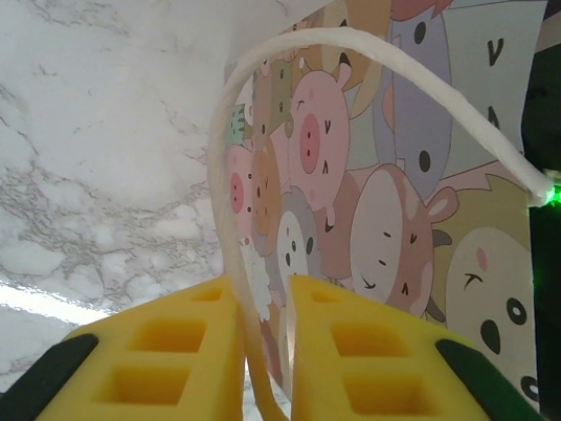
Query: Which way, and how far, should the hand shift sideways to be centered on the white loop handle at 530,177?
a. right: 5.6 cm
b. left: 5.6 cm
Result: a
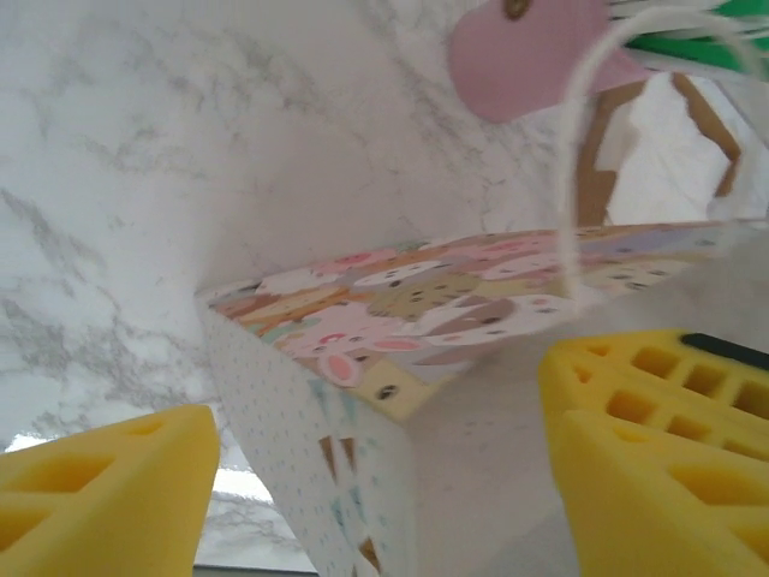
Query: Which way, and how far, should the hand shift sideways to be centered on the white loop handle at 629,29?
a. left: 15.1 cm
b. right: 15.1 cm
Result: b
